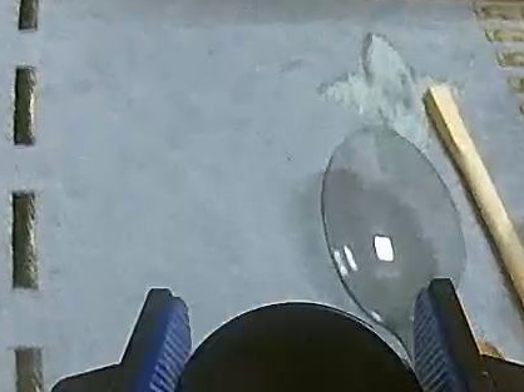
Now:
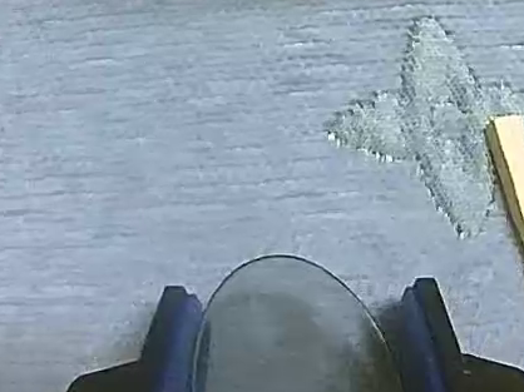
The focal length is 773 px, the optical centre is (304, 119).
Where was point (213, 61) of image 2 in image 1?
[235, 51]
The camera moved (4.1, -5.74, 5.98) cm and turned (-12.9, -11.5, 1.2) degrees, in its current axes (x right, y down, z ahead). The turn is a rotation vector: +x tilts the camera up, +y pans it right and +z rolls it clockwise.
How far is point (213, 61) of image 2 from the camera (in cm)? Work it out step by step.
In image 1: (235, 51)
Lens distortion: small
Corrected for the turn = (235, 51) rotated by (12.9, 11.5, -1.2) degrees = (388, -132)
Parallax in y = -132 - 61 = -193 px
Pixels from centre = -132 - 119 = -251 px
Depth = (focal length × move down - pixels from centre × move ahead) / parallax = (773 × (-5.74) - (-251) × 5.98) / (-193) = (-4437.02 - (-1500.98)) / (-193) = -2936.04 / (-193) = 15.2 cm
